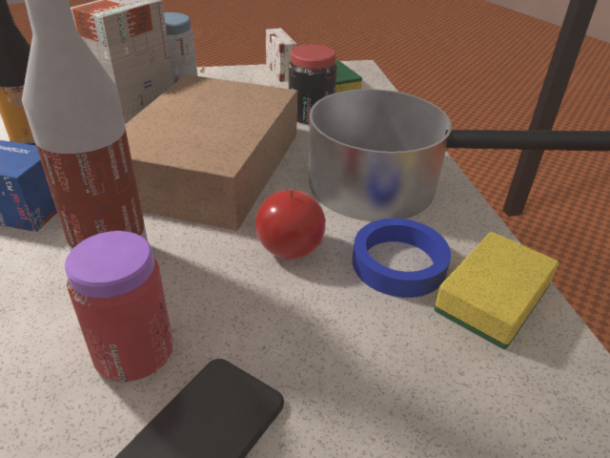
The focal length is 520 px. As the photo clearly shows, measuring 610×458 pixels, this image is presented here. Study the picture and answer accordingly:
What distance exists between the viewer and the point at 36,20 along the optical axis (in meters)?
0.393

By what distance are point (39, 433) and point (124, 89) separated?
1.574 ft

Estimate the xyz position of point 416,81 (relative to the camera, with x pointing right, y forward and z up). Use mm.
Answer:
(566, 2678, 751)

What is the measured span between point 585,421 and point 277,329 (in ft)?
0.877

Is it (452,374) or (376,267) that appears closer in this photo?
(452,374)

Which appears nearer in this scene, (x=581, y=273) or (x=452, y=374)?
(x=452, y=374)

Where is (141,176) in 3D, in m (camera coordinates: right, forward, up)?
(-0.185, 0.593, 0.059)

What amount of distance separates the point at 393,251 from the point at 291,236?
5.03 inches

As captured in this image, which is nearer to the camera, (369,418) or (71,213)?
(369,418)

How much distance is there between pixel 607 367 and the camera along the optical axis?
46.6 centimetres

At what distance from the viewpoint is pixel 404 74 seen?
2.744m

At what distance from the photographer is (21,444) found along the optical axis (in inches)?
15.49

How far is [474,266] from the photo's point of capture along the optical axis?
0.516 m

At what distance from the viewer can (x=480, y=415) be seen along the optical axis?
1.392ft

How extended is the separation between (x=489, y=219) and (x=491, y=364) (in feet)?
0.733

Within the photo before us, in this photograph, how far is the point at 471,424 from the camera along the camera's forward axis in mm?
418

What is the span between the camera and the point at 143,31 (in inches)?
28.25
